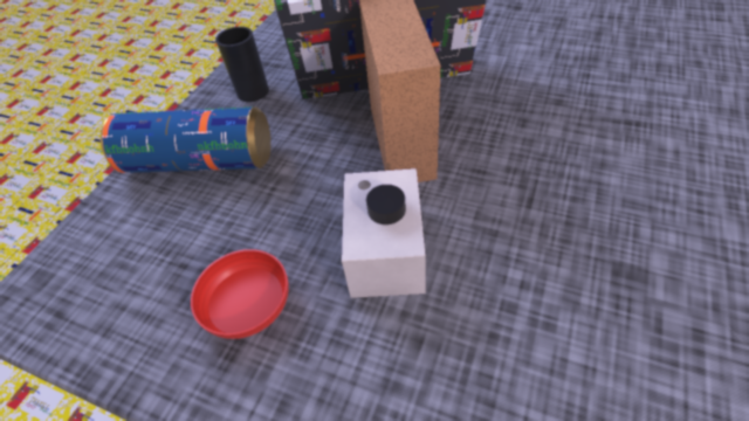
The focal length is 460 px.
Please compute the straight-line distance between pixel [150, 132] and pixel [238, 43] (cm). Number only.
11.9
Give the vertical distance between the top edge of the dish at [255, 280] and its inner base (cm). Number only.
1.5
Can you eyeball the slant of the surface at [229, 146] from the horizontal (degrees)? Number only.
63
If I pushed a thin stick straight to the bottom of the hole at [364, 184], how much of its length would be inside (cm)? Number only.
0.5
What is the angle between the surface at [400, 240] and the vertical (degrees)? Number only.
90
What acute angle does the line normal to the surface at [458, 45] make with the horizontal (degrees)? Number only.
16
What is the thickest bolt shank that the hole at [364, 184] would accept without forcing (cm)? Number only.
0.9
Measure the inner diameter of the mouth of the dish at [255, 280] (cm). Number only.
6.4
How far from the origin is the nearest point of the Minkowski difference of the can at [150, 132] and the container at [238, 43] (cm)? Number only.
6.0
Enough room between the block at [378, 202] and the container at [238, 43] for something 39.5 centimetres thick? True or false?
False
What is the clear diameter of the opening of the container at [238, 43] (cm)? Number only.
3.1
